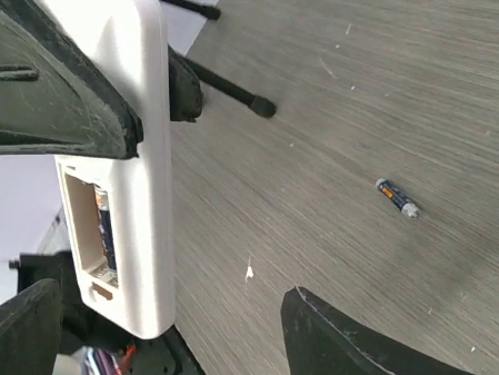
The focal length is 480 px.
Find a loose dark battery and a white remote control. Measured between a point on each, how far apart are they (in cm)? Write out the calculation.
Loose dark battery: pixel (397, 197), depth ≈ 35.1 cm
White remote control: pixel (150, 203), depth ≈ 15.5 cm
Gap across the image ≈ 16.9 cm
Depth gap = 35.1 − 15.5 = 19.6 cm
Distance = √(gap across the image² + depth gap²) = √(16.9² + 19.6²) = 25.9 cm
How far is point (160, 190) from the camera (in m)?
0.155
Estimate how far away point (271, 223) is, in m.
0.448
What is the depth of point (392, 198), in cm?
35.4
